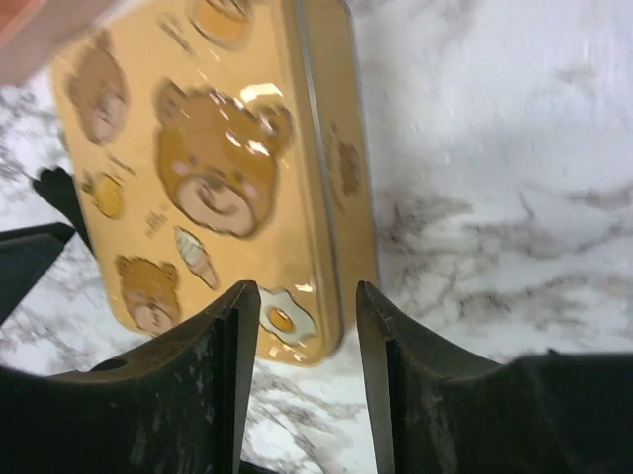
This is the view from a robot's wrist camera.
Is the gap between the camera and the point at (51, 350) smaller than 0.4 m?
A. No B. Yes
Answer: A
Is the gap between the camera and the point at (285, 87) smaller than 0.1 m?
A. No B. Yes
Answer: A
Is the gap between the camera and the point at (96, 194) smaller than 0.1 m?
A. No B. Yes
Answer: A
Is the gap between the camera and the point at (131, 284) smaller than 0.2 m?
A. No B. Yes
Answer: A
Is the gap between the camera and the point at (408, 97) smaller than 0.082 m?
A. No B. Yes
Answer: A
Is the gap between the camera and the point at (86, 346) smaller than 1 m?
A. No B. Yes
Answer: B
